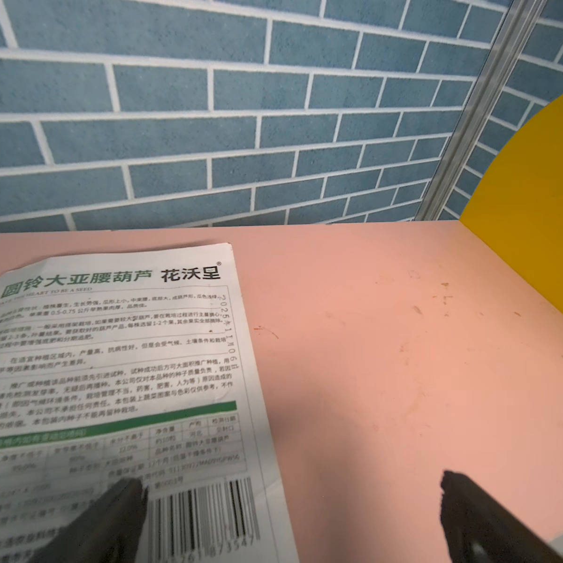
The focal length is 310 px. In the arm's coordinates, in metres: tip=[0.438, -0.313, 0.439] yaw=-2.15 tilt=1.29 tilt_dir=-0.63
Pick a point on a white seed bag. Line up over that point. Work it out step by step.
White seed bag: at (114, 370)
Going straight down, the gripper lands at: (280, 503)
Error right in the picture ≈ -0.071 m
Error up in the picture ≈ 0.043 m
Picture right, in the arm's axes = (cos(yaw), sin(yaw)) = (cos(-2.15), sin(-2.15)) = (-0.547, -0.837)
Picture up, in the arm's axes = (-sin(yaw), cos(yaw)) = (0.837, -0.547)
Move = error right * picture right + error up * picture up = -0.071 * (-0.547, -0.837) + 0.043 * (0.837, -0.547) = (0.075, 0.036) m
New position = tip + move = (0.438, -0.313) + (0.075, 0.036) = (0.513, -0.277) m
Length of the move = sqrt(0.075^2 + 0.036^2) = 0.083 m
Lined up before moving (within 0.02 m)? 0.083 >= 0.02, so no
